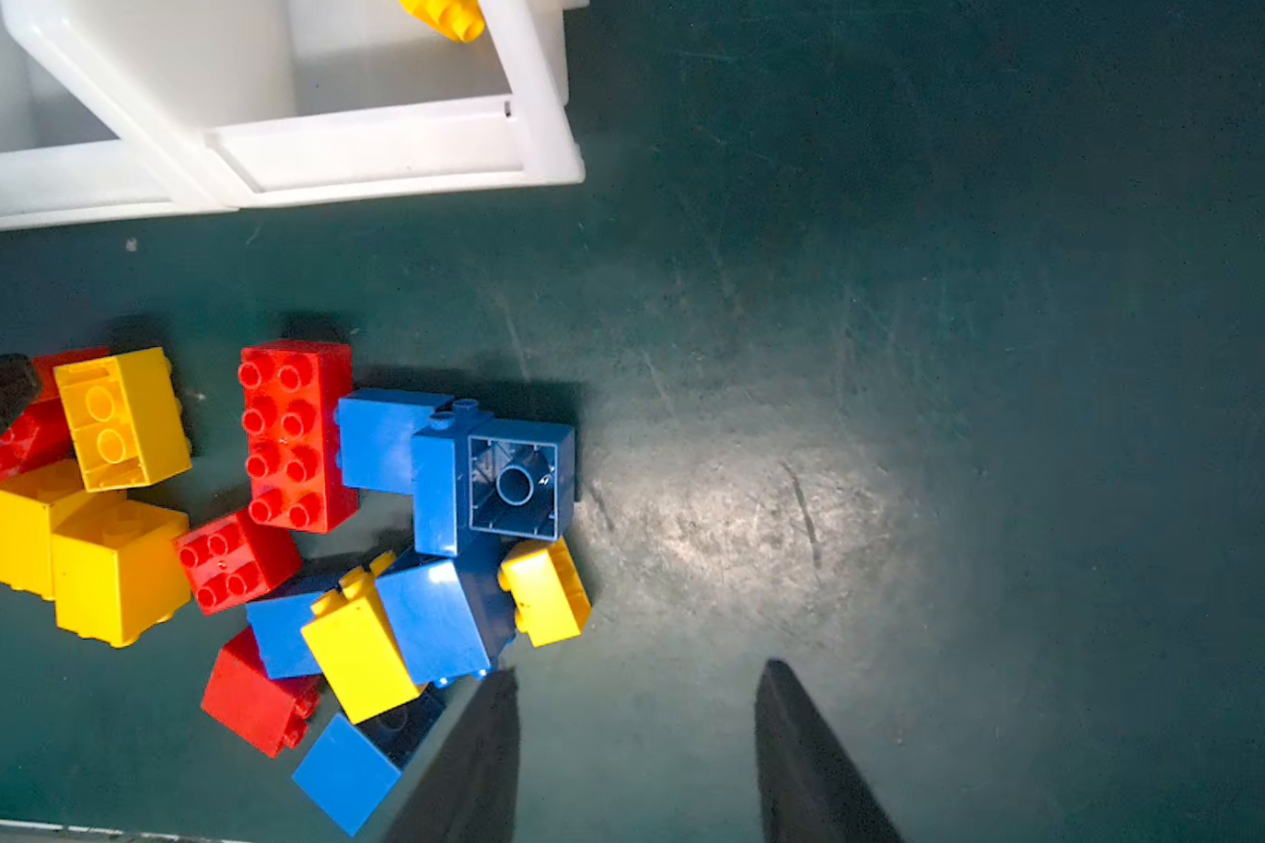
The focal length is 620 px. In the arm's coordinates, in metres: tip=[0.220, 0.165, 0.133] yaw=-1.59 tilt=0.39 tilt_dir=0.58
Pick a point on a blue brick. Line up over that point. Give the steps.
Blue brick: pixel (377, 415)
Spot straight below the gripper: (697, 452)
Gap right in the picture ≈ -0.113 m
Gap up in the picture ≈ 0.010 m
Picture right, in the arm's axes = (cos(yaw), sin(yaw)) = (cos(-1.59), sin(-1.59)) = (-0.019, -1.000)
Picture up, in the arm's axes = (-sin(yaw), cos(yaw)) = (1.000, -0.019)
Move = gap right · picture right + gap up · picture up = -0.113 · (-0.019, -1.000) + 0.010 · (1.000, -0.019) = (0.012, 0.113) m
Target = tip + move = (0.220, 0.165) + (0.012, 0.113) = (0.232, 0.278) m
Distance to move = √(0.012² + 0.113²) = 0.114 m
Lined up before moving (within 0.02 m)? 0.114 ≥ 0.02, so no
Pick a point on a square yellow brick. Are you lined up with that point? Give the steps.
Square yellow brick: pixel (538, 576)
Spot straight below the gripper: (697, 452)
Gap right in the picture ≈ -0.053 m
Gap up in the picture ≈ -0.042 m
Picture right, in the arm's axes = (cos(yaw), sin(yaw)) = (cos(-1.59), sin(-1.59)) = (-0.019, -1.000)
Picture up, in the arm's axes = (-sin(yaw), cos(yaw)) = (1.000, -0.019)
Move = gap right · picture right + gap up · picture up = -0.053 · (-0.019, -1.000) + (-0.042) · (1.000, -0.019) = (-0.041, 0.054) m
Target = tip + move = (0.220, 0.165) + (-0.041, 0.054) = (0.179, 0.219) m
Distance to move = √((-0.041)² + 0.054²) = 0.068 m
Lined up (within 0.02 m)? 0.068 ≥ 0.02, so no
